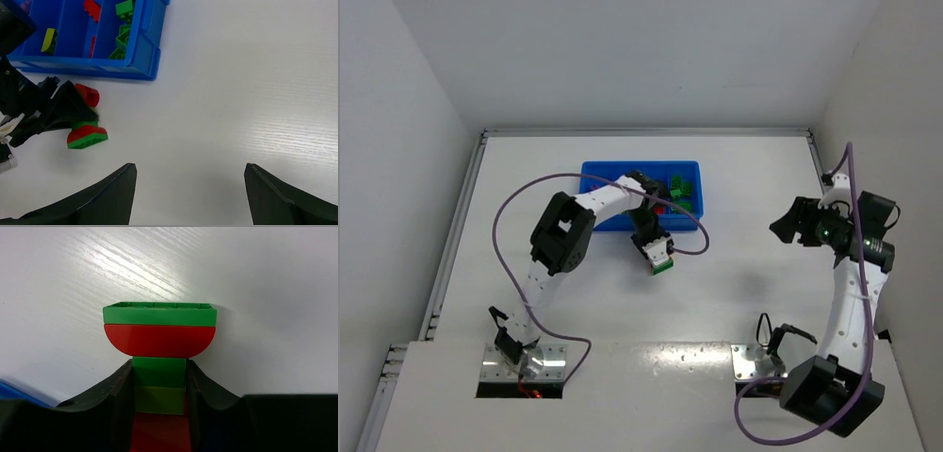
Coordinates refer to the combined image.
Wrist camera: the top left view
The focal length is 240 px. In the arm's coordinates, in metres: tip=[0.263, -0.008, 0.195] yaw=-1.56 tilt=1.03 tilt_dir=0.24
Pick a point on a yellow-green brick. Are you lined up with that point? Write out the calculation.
Yellow-green brick: at (49, 39)
Where the gripper would land, going straight down: (242, 166)
Offset right in the image ≈ -0.345 m
Offset up in the image ≈ 0.238 m
Image right, in the arm's axes = (cos(yaw), sin(yaw)) = (cos(-1.56), sin(-1.56)) = (0.011, -1.000)
Image up, in the arm's axes = (-sin(yaw), cos(yaw)) = (1.000, 0.011)
Move = offset right * image right + offset up * image up = -0.345 * (0.011, -1.000) + 0.238 * (1.000, 0.011) = (0.234, 0.348) m
Goal = tip + move = (0.263, -0.008) + (0.234, 0.348) = (0.497, 0.340) m
Length of the move = sqrt(0.234^2 + 0.348^2) = 0.419 m
Lined up (within 0.02 m)? 0.419 >= 0.02, so no
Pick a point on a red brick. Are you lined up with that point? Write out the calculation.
Red brick: at (91, 9)
Where the gripper would land, going straight down: (242, 166)
Offset right in the image ≈ -0.248 m
Offset up in the image ≈ 0.277 m
Image right, in the arm's axes = (cos(yaw), sin(yaw)) = (cos(-1.56), sin(-1.56)) = (0.011, -1.000)
Image up, in the arm's axes = (-sin(yaw), cos(yaw)) = (1.000, 0.011)
Move = offset right * image right + offset up * image up = -0.248 * (0.011, -1.000) + 0.277 * (1.000, 0.011) = (0.274, 0.251) m
Goal = tip + move = (0.263, -0.008) + (0.274, 0.251) = (0.537, 0.243) m
Length of the move = sqrt(0.274^2 + 0.251^2) = 0.372 m
Lined up (within 0.02 m)? 0.372 >= 0.02, so no
